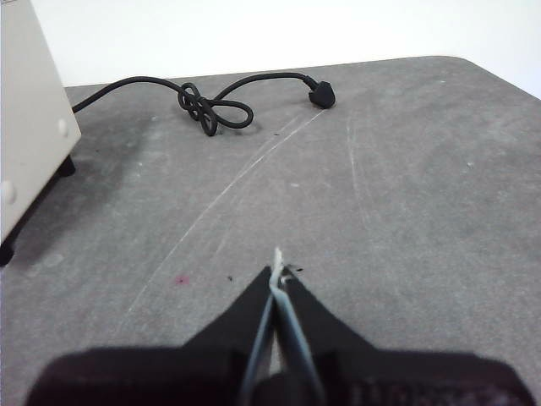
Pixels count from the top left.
Operator: What is the distance between the spot at pixel (126, 199) and the spot at pixel (126, 186), measured point to point?
A: 1.0 in B: 0.5 in
Robot: A
Operator: What is the distance between the spot at pixel (515, 241) and the spot at pixel (521, 65), measured point to point?
A: 23.4 in B: 6.3 in C: 15.1 in D: 9.8 in
Robot: A
Operator: What is the distance between the spot at pixel (362, 78) and the spot at pixel (413, 16), measured point to point?
A: 3.4 in B: 1.1 in C: 6.0 in D: 1.9 in
Robot: C
Operator: Give the range difference of the spot at pixel (521, 65) relative to the spot at pixel (515, 241).
A: 32.8 in B: 8.8 in C: 17.0 in D: 4.6 in
Robot: C
Operator: Work out how far the spot at pixel (126, 199) is from the camera's viewpoint.
A: 7.4 in B: 15.1 in C: 10.6 in
Robot: B
Operator: Compare the depth of the spot at pixel (413, 16) and the spot at pixel (126, 186). Which is farther?
A: the spot at pixel (413, 16) B: the spot at pixel (126, 186)
Robot: A
Operator: From where this photo was taken, how far away is the spot at pixel (362, 78)?
A: 39.1 in B: 25.7 in C: 16.9 in D: 11.1 in
Robot: B
Operator: Depth of the spot at pixel (161, 175) from the viewer?
A: 6.2 in B: 16.5 in C: 10.1 in
Robot: B
